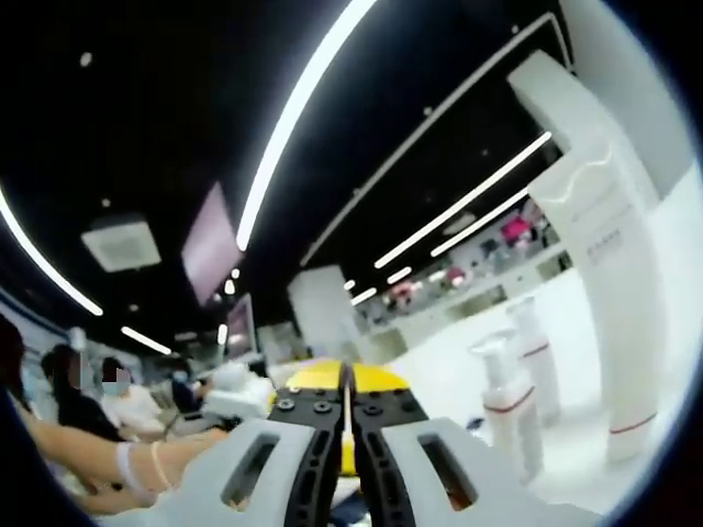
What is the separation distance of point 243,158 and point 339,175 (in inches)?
51.14

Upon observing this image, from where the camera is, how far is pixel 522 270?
6.058 ft

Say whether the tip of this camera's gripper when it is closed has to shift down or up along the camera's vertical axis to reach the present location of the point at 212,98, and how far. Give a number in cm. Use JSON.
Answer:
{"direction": "up", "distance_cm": 142.2}

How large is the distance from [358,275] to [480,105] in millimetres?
4212

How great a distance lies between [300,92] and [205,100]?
83.2 cm

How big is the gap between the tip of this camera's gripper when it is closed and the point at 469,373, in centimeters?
34.7

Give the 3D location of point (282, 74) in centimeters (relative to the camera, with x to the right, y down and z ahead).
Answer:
(-54.9, -154.8, 138.6)

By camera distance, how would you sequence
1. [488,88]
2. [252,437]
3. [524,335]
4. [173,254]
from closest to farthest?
[252,437] < [524,335] < [488,88] < [173,254]

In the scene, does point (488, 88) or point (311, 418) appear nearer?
point (311, 418)

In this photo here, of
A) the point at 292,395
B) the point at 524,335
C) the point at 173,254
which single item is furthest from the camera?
the point at 173,254

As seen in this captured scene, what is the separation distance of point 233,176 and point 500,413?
8.933ft

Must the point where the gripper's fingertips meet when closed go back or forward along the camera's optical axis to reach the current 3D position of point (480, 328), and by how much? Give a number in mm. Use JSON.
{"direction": "forward", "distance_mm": 526}

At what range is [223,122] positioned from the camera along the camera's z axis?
62.75 inches

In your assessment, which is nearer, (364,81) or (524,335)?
(524,335)

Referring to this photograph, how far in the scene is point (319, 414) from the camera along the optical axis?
6.5 cm

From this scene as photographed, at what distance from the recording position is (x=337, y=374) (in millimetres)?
94

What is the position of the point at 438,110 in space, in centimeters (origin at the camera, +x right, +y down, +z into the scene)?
(95.0, -163.4, 197.4)

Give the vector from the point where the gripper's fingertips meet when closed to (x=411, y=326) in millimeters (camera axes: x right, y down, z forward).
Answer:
(791, 778, 2773)

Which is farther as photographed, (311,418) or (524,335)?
(524,335)

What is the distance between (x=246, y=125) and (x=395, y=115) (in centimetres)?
158.4

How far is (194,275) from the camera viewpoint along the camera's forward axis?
1016 mm

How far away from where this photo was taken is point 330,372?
95 millimetres

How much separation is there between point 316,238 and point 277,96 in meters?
2.761

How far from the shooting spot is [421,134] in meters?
2.290

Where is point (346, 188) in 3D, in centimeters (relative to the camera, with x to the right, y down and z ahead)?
(-4.8, -107.0, 322.8)

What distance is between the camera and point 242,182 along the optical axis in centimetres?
234.3

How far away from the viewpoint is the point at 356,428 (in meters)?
0.062
